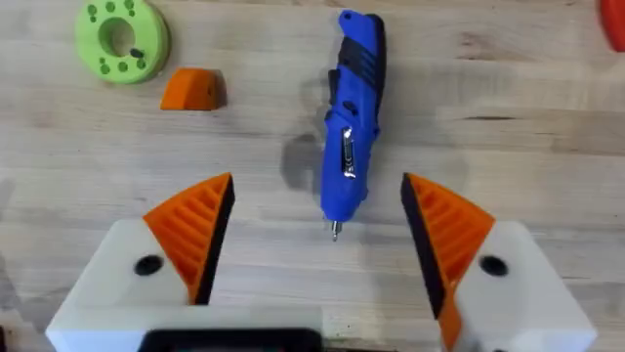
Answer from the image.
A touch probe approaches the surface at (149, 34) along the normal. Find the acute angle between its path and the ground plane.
about 89°
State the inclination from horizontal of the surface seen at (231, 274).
about 0°
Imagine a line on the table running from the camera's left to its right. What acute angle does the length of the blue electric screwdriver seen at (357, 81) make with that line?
about 86°
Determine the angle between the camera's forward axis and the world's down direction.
about 11°
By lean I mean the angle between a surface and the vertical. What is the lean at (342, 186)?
about 84°
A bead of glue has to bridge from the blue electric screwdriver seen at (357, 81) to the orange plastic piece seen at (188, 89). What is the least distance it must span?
about 11.0 cm
